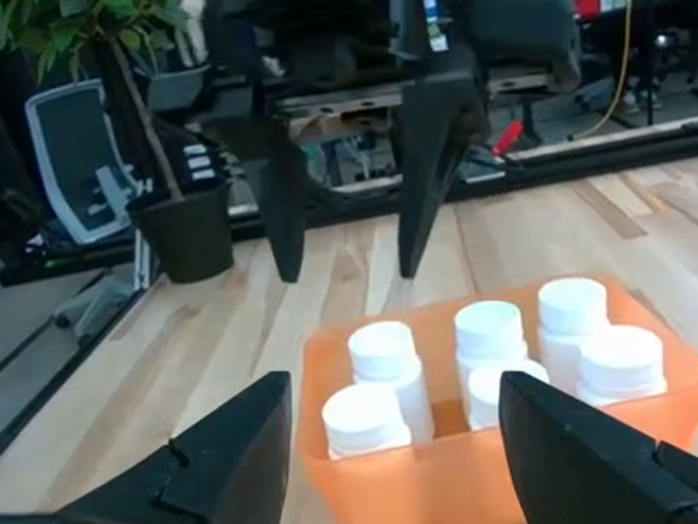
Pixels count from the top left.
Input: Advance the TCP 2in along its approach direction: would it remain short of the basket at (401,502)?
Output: yes
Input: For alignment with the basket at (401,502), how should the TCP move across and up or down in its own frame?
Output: right: 0.4in; down: 4.6in
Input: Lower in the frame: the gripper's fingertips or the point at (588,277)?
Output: the gripper's fingertips
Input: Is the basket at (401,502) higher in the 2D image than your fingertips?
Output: no
